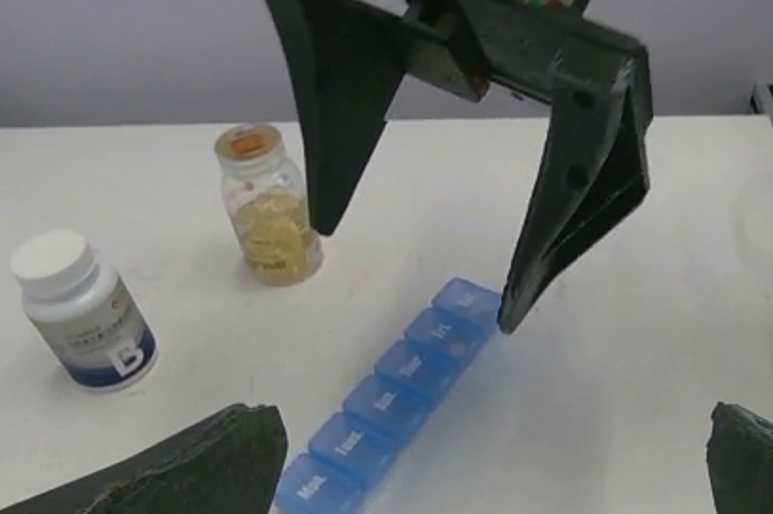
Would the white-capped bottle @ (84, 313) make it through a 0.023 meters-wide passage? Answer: No.
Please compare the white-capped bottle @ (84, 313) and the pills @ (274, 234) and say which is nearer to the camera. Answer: The white-capped bottle.
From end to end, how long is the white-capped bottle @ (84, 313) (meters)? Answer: Approximately 0.093 meters.
